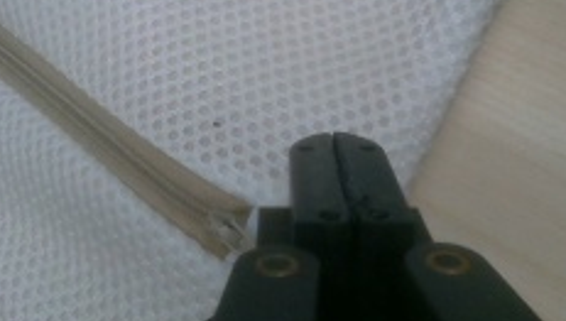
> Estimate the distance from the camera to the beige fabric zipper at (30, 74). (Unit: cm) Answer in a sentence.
The beige fabric zipper at (30, 74) sits about 15.4 cm away.
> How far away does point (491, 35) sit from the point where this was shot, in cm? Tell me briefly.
Somewhere near 13.0 cm.
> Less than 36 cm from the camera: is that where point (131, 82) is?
yes
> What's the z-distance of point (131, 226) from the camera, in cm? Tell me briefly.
13.0 cm from the camera.
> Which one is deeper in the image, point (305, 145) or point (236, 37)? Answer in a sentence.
Point (236, 37) sits farther back.
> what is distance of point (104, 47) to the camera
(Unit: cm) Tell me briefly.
Looks like 15.0 cm.
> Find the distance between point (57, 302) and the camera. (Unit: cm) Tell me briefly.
Looks like 13.5 cm.
